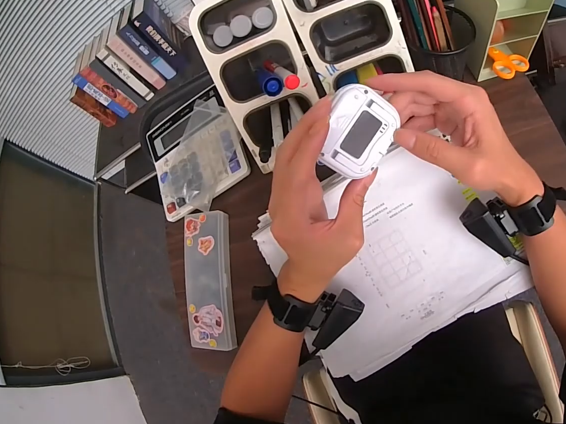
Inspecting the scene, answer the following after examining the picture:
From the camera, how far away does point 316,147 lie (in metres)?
0.196

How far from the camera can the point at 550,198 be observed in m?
0.201

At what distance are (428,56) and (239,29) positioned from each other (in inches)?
8.82

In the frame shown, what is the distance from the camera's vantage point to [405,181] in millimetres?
334

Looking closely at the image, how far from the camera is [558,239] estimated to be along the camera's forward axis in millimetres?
200

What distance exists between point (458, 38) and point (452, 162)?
0.271m

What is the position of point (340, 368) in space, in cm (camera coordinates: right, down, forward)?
(5.6, 18.5, 32.7)

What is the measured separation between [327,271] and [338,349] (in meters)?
0.128

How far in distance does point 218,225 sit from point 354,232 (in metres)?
0.222

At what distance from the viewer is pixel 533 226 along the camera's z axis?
21.0 centimetres

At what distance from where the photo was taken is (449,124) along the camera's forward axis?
0.239 meters

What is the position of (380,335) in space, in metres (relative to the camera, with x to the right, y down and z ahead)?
(0.101, 0.141, 0.317)

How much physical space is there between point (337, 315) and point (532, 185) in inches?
8.91

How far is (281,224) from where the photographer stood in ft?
0.739

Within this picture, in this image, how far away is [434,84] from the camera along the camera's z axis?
192mm

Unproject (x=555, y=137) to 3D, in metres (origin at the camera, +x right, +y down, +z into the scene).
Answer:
(0.342, -0.095, 0.275)

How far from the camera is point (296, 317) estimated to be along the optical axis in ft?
0.946

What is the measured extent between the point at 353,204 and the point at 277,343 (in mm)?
163
